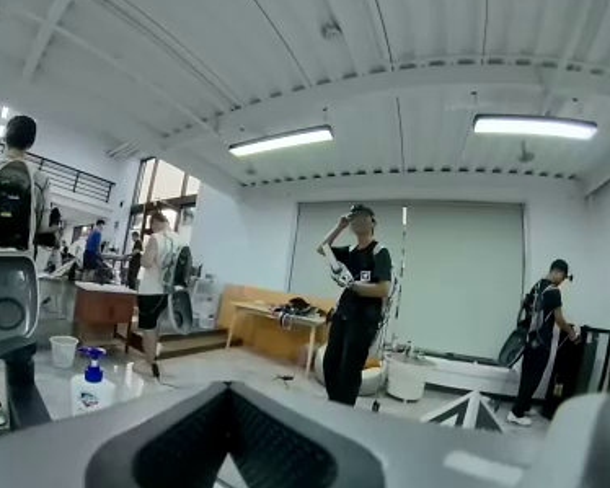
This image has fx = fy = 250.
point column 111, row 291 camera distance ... 6.6 feet.
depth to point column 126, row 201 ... 16.2 feet.
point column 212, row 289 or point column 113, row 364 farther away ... Point column 212, row 289.
